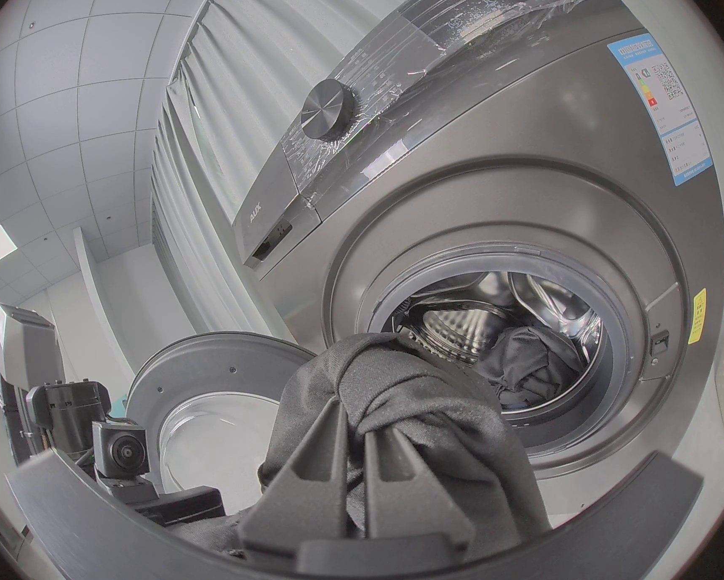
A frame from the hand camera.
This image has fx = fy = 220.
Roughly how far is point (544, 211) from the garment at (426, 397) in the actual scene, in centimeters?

Approx. 16.4 cm.

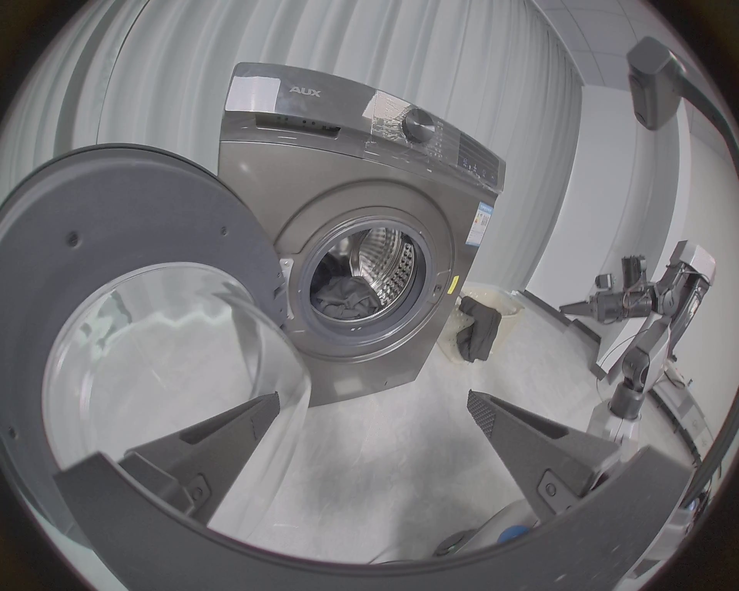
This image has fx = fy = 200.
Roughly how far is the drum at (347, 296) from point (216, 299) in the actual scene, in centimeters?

Approx. 42.9 cm.

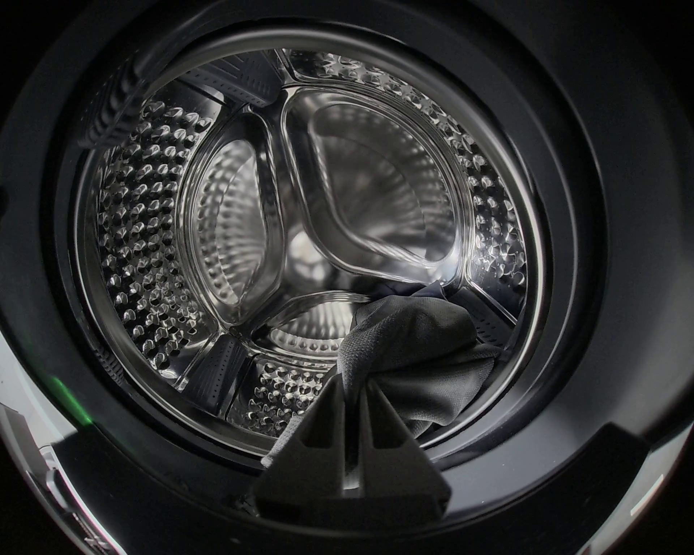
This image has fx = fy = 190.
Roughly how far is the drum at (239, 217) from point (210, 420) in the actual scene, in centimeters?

Approx. 29.9 cm.

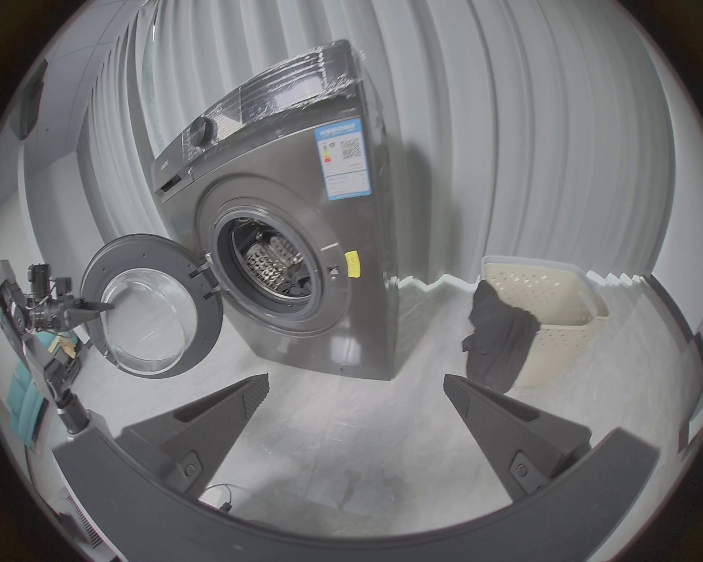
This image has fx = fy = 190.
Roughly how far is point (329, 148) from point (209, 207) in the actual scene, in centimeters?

Approx. 33.1 cm.

